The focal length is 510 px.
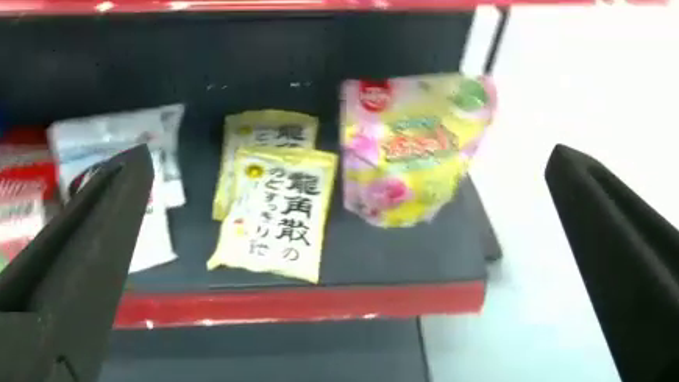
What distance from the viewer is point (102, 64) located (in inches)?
26.11

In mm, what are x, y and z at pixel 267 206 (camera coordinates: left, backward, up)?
(88, -623, -19)

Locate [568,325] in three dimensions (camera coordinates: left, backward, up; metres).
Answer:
(-0.468, -1.083, -0.275)

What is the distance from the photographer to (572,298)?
3.663 feet

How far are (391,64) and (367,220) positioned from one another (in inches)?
8.70

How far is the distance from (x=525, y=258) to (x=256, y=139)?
2.412 ft

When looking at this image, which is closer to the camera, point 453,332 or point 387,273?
point 387,273

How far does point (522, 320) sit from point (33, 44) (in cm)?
100.3

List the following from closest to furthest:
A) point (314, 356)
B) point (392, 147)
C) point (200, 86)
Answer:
point (392, 147) → point (200, 86) → point (314, 356)

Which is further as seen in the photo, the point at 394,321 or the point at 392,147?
the point at 394,321

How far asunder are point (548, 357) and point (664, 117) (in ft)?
2.54

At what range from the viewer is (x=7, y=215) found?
22.59 inches

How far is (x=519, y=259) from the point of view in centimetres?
116.1

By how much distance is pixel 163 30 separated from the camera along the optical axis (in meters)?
0.63

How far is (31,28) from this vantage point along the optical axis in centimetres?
61.0

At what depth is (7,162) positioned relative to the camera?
25.04 inches

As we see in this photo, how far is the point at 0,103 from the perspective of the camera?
2.297ft

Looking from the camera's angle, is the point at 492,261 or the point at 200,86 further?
the point at 492,261

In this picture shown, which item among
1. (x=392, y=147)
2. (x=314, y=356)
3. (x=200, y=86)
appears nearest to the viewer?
(x=392, y=147)

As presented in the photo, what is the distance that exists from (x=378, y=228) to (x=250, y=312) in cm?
18.8

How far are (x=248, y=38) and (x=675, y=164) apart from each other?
1.18 m

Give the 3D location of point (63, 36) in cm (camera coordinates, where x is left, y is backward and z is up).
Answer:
(35.0, -62.3, 19.6)

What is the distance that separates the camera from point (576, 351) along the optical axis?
105.6 centimetres
